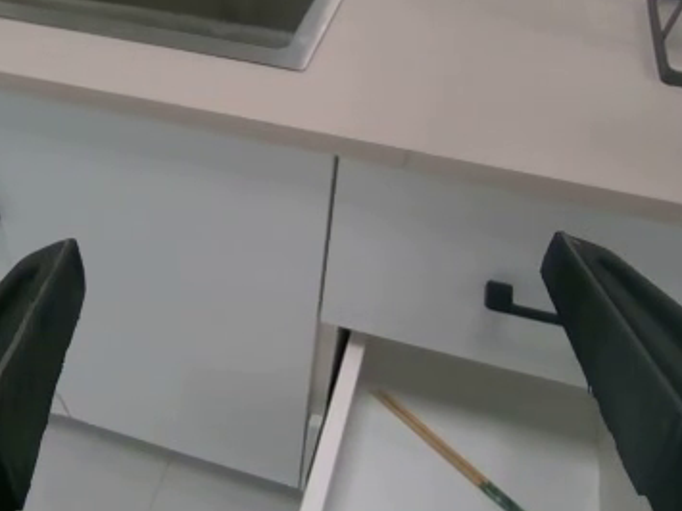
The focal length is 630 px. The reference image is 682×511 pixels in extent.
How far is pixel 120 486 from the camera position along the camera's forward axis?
925 mm

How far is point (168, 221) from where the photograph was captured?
534 mm

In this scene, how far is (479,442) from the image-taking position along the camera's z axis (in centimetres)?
74.0

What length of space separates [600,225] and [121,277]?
431 mm

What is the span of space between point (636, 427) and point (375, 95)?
36.4 centimetres

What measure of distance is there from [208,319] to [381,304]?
0.633ft

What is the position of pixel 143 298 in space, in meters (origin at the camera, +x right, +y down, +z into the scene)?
(-0.207, 0.044, 0.635)

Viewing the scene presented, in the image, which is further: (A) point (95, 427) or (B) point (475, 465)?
(A) point (95, 427)

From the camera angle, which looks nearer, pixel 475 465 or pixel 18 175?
pixel 18 175

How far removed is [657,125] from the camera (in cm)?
45.8

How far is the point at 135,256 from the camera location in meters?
0.583

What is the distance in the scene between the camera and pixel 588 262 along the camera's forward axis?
0.122 metres

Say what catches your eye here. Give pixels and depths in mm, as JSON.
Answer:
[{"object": "open drawer", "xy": [335, 446], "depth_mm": 586}, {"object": "counter", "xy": [485, 48], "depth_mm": 504}]

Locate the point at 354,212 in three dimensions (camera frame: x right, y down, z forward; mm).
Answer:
(7, -32, 477)

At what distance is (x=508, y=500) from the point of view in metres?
0.698

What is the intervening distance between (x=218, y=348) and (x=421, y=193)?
33.1 cm

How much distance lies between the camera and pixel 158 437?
868 millimetres

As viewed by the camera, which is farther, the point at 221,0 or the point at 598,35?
the point at 221,0
